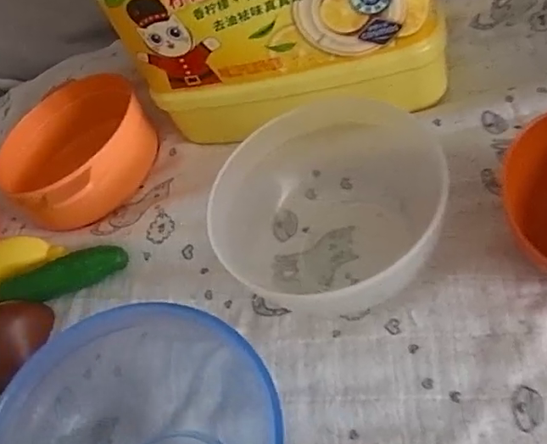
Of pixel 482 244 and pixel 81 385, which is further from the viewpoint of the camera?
pixel 482 244

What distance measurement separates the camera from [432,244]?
22.0 cm

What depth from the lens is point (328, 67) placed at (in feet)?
0.908

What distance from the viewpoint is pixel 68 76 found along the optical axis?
16.47 inches

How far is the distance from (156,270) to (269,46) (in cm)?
11.4

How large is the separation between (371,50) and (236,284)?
0.387 feet

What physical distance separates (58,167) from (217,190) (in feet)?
0.507

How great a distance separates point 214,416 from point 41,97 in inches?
12.79

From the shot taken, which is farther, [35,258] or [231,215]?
[35,258]

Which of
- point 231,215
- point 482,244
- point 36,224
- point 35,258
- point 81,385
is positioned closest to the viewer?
point 81,385

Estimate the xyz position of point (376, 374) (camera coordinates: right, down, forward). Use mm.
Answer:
(37, 53, 218)

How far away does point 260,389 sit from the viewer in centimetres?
15.9

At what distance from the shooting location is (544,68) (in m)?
0.281

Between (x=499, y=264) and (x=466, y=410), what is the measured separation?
5.9cm

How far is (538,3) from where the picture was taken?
304mm

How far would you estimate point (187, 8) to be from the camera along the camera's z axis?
0.857 ft

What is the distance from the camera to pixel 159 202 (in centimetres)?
31.0

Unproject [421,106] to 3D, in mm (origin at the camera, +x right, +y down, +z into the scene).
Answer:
(69, -56, 291)

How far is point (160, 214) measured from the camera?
0.991 feet

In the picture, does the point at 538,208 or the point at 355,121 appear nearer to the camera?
the point at 538,208

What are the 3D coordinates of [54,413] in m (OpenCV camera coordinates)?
(-0.065, 0.055, 0.173)

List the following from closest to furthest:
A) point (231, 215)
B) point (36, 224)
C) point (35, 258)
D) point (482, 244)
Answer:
point (482, 244), point (231, 215), point (35, 258), point (36, 224)

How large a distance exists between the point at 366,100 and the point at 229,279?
95 millimetres
